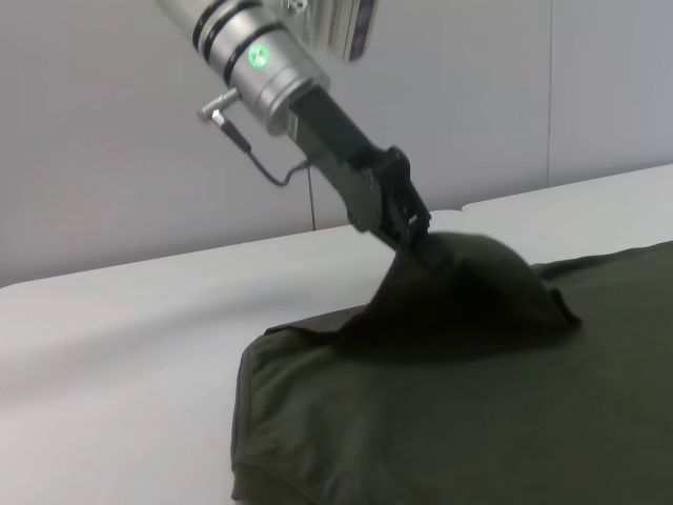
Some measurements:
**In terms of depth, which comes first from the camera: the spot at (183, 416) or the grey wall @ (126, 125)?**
The spot at (183, 416).

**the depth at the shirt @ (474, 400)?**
390 mm.

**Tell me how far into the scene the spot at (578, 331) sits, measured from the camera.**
472 mm.

